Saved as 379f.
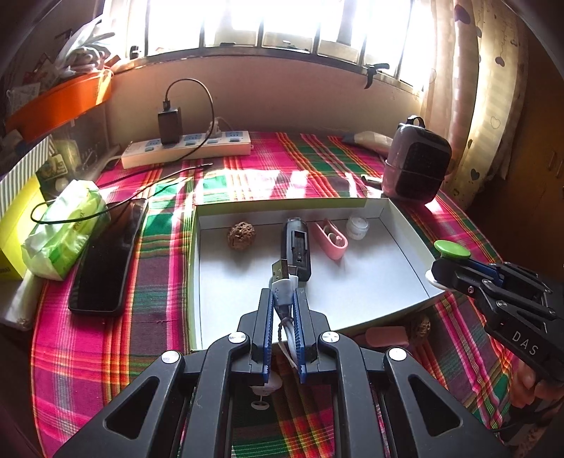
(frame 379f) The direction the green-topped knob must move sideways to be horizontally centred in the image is left.
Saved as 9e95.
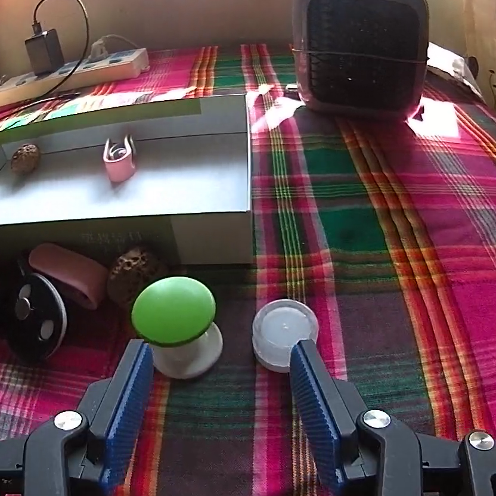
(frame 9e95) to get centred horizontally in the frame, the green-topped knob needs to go right.
